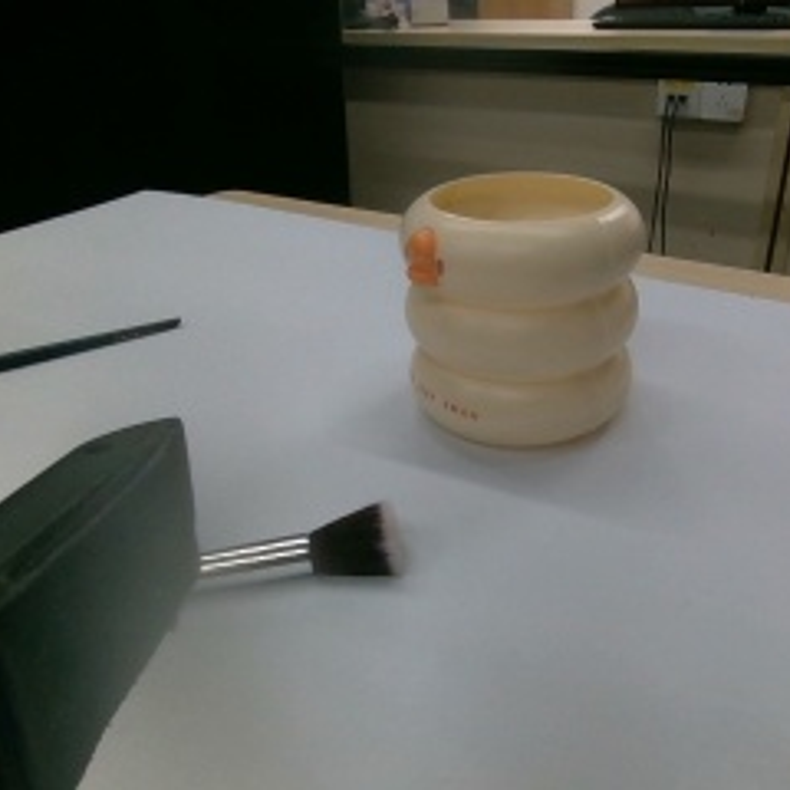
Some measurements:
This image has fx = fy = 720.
Q1. How much is the width of the cup (millimetres)?
A1. 95

Q2. Find the distance between the makeup brush and the camera. Measure in millimetres.
A2. 240

